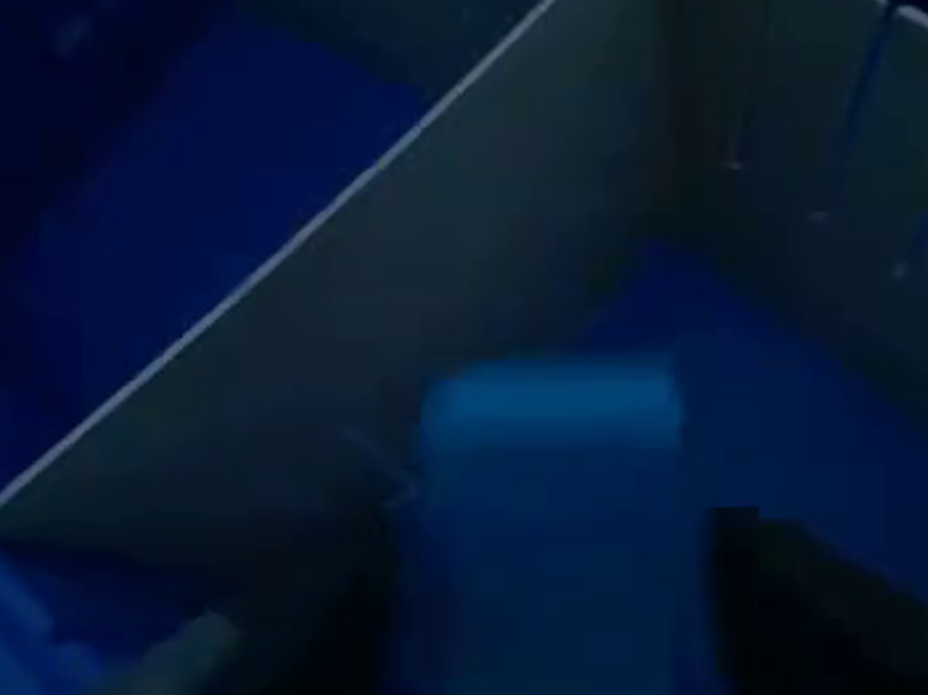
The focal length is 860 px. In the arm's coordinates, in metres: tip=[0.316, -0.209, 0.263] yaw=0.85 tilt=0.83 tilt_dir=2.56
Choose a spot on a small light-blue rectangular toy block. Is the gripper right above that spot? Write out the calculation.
Small light-blue rectangular toy block: pixel (548, 550)
Going straight down, the gripper lands at: (551, 540)
Error right in the image ≈ 0.000 m
Error up in the image ≈ -0.003 m
Image right, in the arm's axes = (cos(yaw), sin(yaw)) = (cos(0.85), sin(0.85)) = (0.660, 0.751)
Image up, in the arm's axes = (-sin(yaw), cos(yaw)) = (-0.751, 0.660)
Move = error right * image right + error up * image up = 0.000 * (0.660, 0.751) + (-0.003) * (-0.751, 0.660) = (0.002, -0.002) m
Goal = tip + move = (0.316, -0.209) + (0.002, -0.002) = (0.318, -0.211) m
Distance to move = sqrt(0.002^2 + (-0.002)^2) = 0.003 m
Lined up (within 0.02 m)? 0.003 < 0.02, so yes
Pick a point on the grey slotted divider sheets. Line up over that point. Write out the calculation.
Grey slotted divider sheets: pixel (413, 233)
Going straight down, the gripper lands at: (551, 540)
Error right in the image ≈ -0.037 m
Error up in the image ≈ 0.111 m
Image right, in the arm's axes = (cos(yaw), sin(yaw)) = (cos(0.85), sin(0.85)) = (0.660, 0.751)
Image up, in the arm's axes = (-sin(yaw), cos(yaw)) = (-0.751, 0.660)
Move = error right * image right + error up * image up = -0.037 * (0.660, 0.751) + 0.111 * (-0.751, 0.660) = (-0.108, 0.045) m
Goal = tip + move = (0.316, -0.209) + (-0.108, 0.045) = (0.208, -0.164) m
Distance to move = sqrt((-0.108)^2 + 0.045^2) = 0.117 m
Lined up to begin with (within 0.02 m)? 0.117 >= 0.02, so no
